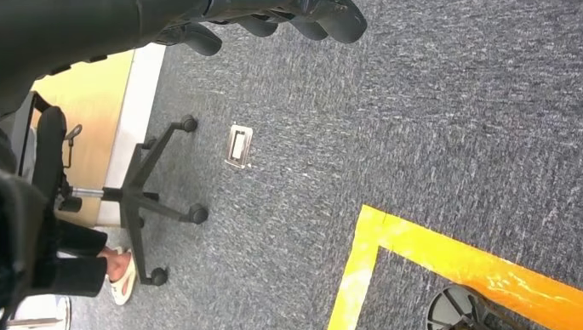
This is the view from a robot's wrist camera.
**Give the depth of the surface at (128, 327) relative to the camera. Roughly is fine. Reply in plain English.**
The surface at (128, 327) is at a depth of 1.05 m.

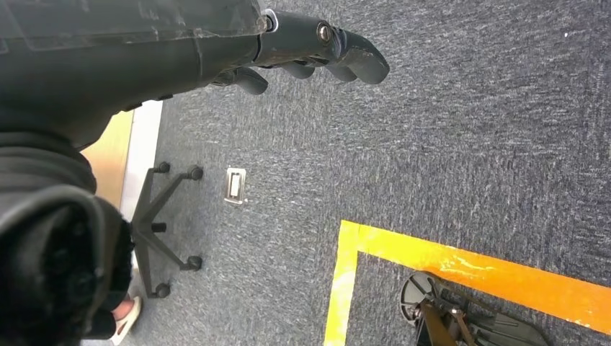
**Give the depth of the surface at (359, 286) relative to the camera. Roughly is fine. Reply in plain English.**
The surface at (359, 286) is at a depth of 0.53 m.

